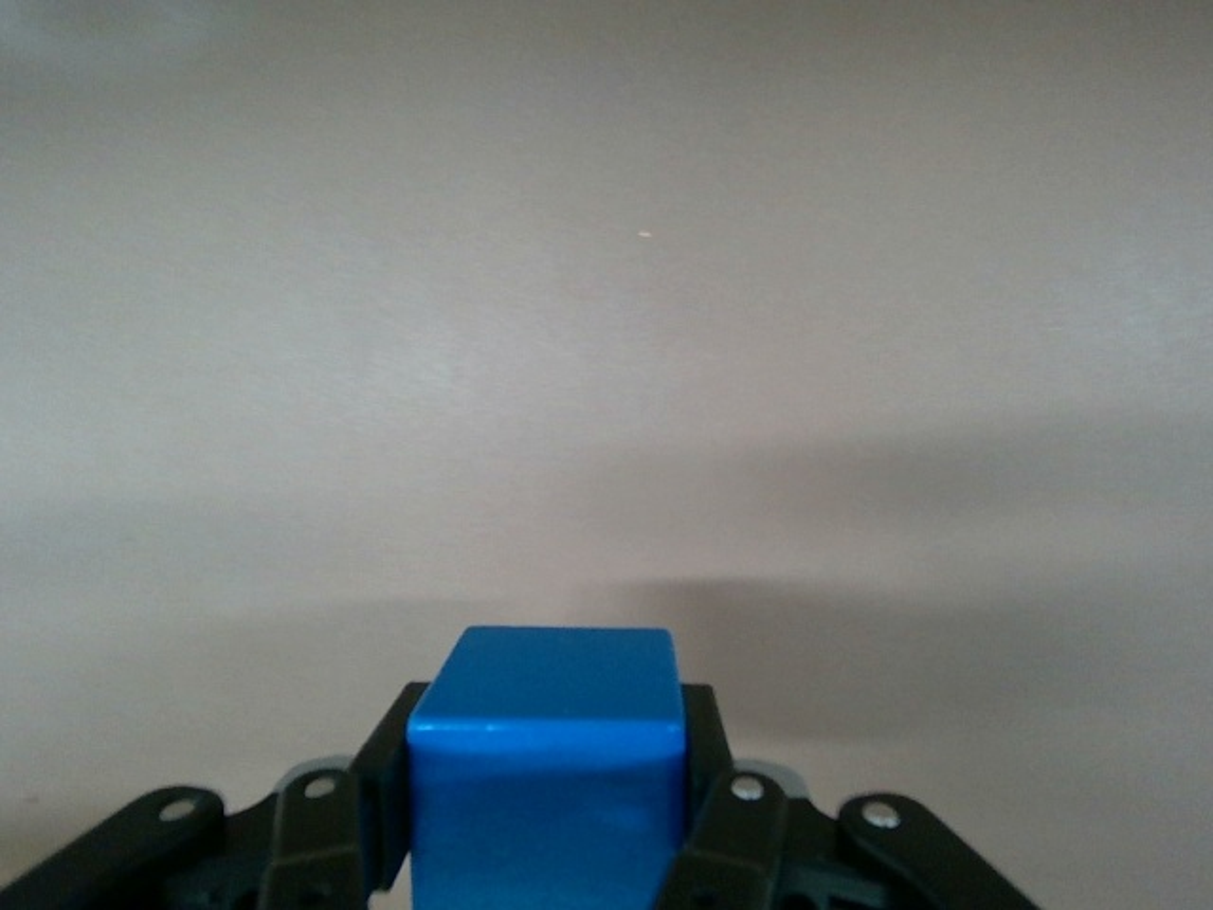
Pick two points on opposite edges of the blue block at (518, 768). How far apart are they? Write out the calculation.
Physical size ≈ 4.6 cm
Edges: (412, 768), (683, 768)
Apparent size = 683 - 412 = 271 px
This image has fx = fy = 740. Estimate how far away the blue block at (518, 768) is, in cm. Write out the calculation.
Depth = focal length × physical size / apparent size = 740 × 4.6 / 271 = 12.6 cm
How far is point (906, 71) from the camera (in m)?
0.240
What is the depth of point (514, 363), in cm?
26.1
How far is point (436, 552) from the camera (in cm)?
26.9
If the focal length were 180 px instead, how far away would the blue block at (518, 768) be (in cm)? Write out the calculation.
Depth = focal length × physical size / apparent size = 180 × 4.6 / 271 = 3.1 cm
